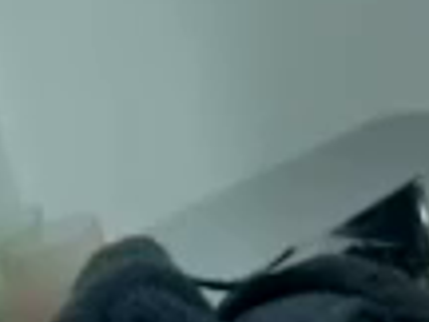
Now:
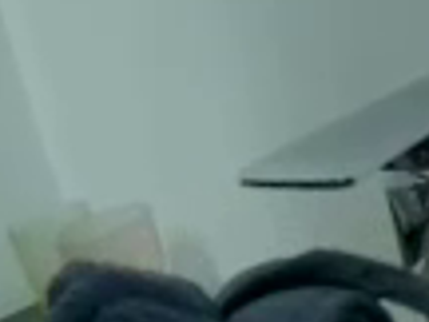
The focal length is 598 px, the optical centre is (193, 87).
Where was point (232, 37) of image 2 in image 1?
[185, 47]
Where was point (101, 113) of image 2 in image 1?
[58, 116]
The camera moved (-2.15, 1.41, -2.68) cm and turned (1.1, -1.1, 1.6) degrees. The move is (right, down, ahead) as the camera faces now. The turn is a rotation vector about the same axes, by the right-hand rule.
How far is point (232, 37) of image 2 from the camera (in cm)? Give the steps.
Match in image 1: (185, 47)
Lens distortion: small
Without the rotation = (185, 47) rotated by (-1.1, 1.1, -1.6) degrees = (196, 59)
Disparity in x = 196 - 232 = -36 px
Pixels from centre = 196 - 193 = 3 px
Depth = (focal length * move right - pixels from centre * move ahead) / disparity = (598 * (-2.15) - 3 * (-2.68)) / (-36) = (-1285.7 - (-8.04)) / (-36) = -1277.66 / (-36) = 35.5 cm
